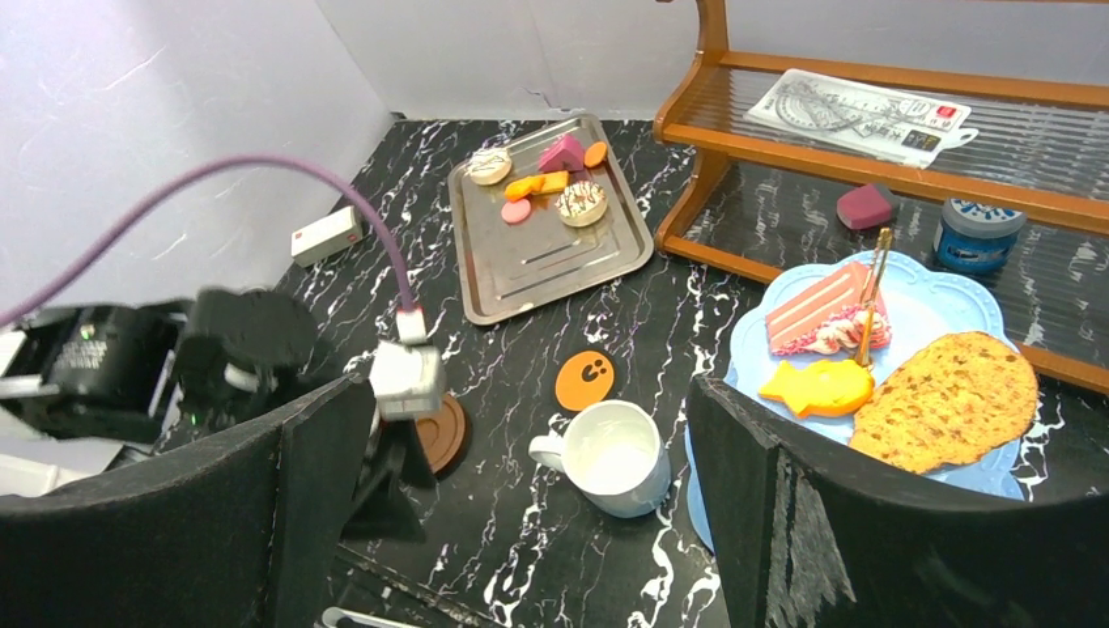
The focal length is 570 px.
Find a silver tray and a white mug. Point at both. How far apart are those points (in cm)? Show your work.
Silver tray: at (528, 262), depth ≈ 77.2 cm
White mug: at (610, 457), depth ≈ 53.5 cm
Offset across the image ≈ 22.5 cm
Depth offset = 77.2 − 53.5 = 23.7 cm
Straight-line distance = √(offset across the image² + depth offset²) = √(22.5² + 23.7²) = 32.7 cm
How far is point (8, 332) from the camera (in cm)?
33.7
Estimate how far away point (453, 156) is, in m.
0.969
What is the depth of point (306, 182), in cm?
100.3
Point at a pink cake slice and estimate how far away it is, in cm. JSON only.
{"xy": [814, 326], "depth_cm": 34.8}
